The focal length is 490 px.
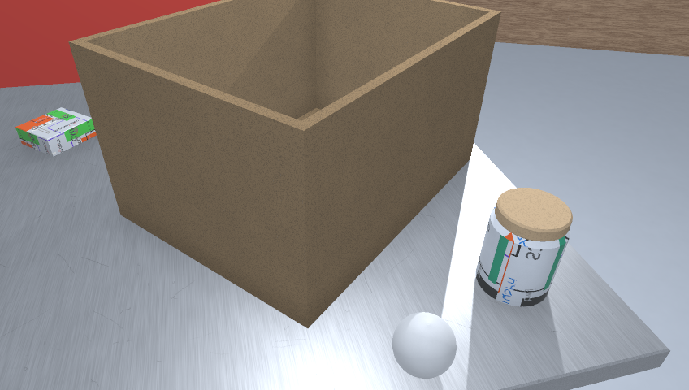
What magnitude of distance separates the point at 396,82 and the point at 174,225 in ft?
0.95

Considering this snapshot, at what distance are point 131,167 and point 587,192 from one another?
1.94 metres

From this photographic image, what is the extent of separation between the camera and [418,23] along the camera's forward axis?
0.69m

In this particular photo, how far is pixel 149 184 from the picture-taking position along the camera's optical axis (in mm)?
536

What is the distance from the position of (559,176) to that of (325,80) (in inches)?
63.52

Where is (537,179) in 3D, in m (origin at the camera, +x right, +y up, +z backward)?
(0.823, 0.064, -2.099)

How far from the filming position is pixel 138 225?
603 millimetres

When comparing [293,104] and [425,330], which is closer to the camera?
[425,330]

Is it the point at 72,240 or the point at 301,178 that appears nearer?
the point at 301,178

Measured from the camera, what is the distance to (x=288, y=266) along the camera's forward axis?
0.45 m

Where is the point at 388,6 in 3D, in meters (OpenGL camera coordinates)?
(0.063, 0.269, -0.701)

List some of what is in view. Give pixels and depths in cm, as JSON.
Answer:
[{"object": "ball", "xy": [424, 345], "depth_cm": 41.2}, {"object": "box", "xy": [56, 131], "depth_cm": 72.6}, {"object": "jar", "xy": [523, 246], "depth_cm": 46.5}]

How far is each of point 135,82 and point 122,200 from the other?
19.4 cm

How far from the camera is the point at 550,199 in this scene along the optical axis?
493mm

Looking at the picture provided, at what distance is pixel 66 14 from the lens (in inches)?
41.30

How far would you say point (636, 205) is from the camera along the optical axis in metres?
1.97

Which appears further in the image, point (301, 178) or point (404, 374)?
point (404, 374)

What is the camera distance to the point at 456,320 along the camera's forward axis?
0.50 meters
